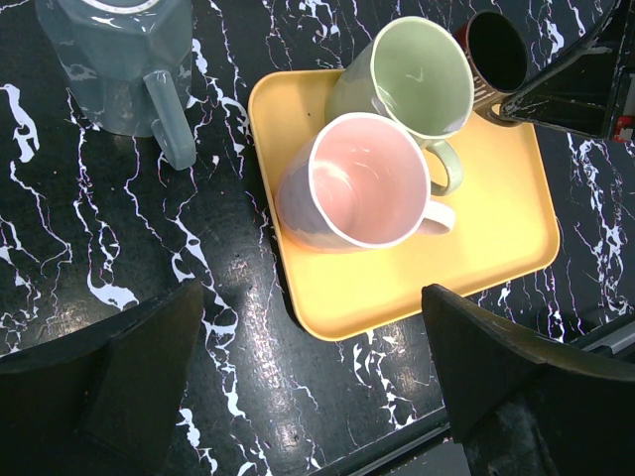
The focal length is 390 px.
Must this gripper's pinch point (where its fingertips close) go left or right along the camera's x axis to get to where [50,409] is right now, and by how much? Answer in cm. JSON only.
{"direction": "left", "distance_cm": 4.2}

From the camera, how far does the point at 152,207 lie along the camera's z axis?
27.7 cm

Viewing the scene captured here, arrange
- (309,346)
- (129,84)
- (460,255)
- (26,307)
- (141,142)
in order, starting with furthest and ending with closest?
1. (460,255)
2. (309,346)
3. (141,142)
4. (26,307)
5. (129,84)

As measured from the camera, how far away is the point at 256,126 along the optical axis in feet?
1.009

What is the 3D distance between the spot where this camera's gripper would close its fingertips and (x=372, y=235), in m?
0.139

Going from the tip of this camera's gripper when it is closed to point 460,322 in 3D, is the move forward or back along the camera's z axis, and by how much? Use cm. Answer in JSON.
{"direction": "back", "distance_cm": 3.9}

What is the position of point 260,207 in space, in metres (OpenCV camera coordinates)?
(-0.046, -0.027, 0.307)

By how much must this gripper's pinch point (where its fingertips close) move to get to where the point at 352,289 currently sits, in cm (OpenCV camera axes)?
(3.0, 2.1, 17.8)

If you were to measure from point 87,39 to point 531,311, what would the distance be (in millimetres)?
437

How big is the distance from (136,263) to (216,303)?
0.063 meters

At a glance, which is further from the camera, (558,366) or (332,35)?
(332,35)

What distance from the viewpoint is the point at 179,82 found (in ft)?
0.767

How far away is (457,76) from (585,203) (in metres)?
0.283

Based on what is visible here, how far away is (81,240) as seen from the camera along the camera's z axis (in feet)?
0.848

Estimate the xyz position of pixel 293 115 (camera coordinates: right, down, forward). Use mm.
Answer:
(-21, -105, 321)

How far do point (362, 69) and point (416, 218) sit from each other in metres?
0.107

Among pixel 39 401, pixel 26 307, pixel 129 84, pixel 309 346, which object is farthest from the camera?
pixel 309 346

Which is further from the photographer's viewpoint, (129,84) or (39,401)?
(129,84)

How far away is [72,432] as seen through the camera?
6.9 centimetres

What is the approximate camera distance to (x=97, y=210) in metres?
0.264

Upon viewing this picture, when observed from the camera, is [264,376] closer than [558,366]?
No

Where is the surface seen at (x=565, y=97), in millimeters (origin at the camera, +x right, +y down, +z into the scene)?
(178, -104, 276)

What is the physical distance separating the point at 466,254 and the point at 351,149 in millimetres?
171

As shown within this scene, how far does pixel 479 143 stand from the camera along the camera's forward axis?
0.396 meters

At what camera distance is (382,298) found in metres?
0.337

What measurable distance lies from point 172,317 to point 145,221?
0.603 ft

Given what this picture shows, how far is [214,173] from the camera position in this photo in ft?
0.970
